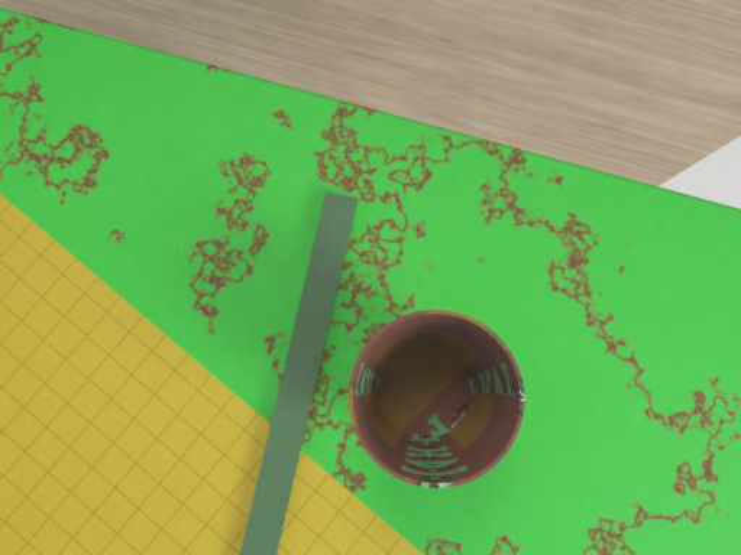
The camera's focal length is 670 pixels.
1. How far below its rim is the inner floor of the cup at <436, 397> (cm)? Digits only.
5.0
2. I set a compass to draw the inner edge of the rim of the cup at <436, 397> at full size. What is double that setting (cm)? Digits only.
5.5
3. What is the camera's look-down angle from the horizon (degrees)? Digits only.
83
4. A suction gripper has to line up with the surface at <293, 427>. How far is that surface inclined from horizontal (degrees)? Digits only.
0
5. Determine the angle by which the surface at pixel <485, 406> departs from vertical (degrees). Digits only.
13
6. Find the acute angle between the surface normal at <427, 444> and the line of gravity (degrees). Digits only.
75
